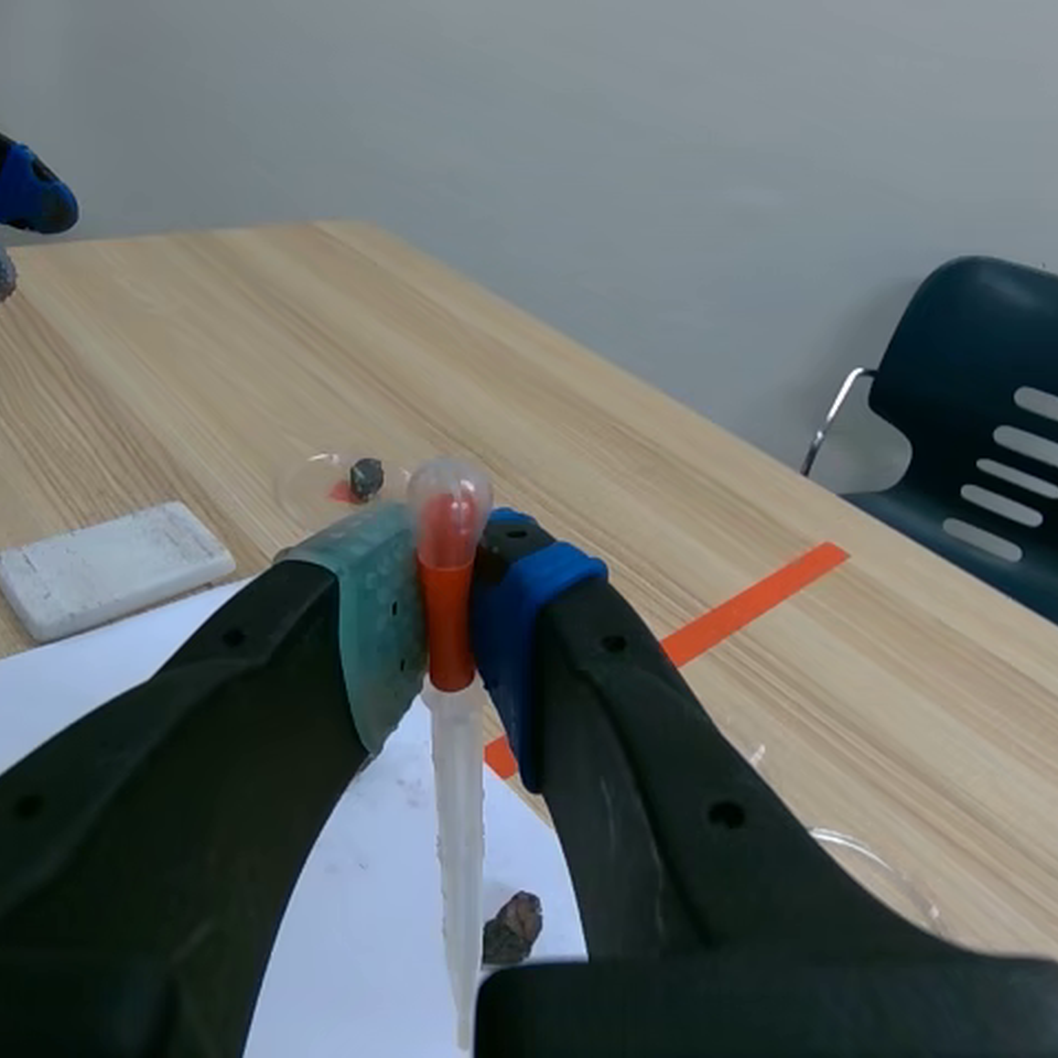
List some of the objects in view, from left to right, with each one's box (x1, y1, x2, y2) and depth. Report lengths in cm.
1. clear petri dish: [276, 452, 410, 538]; 54.2 cm
2. dark brown rock: [348, 458, 386, 503]; 53.3 cm
3. dark brown rock: [483, 890, 542, 965]; 31.5 cm
4. clear petri dish: [809, 827, 950, 939]; 37.9 cm

